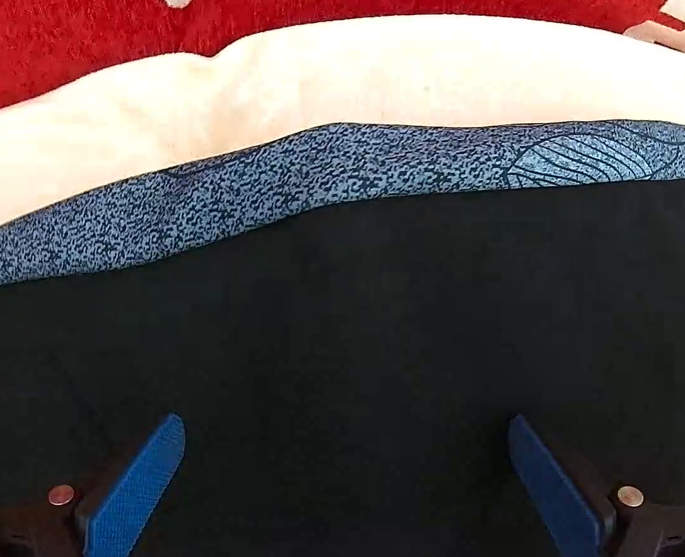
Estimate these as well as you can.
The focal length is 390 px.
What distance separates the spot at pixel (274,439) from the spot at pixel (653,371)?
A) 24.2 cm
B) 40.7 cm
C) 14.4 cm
C)
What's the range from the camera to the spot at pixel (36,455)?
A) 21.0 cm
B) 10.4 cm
B)
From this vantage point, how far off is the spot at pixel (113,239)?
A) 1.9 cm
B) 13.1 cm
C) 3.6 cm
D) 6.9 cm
B)
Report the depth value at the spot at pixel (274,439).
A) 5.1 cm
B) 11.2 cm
B)
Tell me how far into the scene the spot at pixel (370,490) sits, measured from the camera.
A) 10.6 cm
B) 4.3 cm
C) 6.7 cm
A)
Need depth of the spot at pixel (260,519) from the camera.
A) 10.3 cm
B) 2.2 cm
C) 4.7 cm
A)
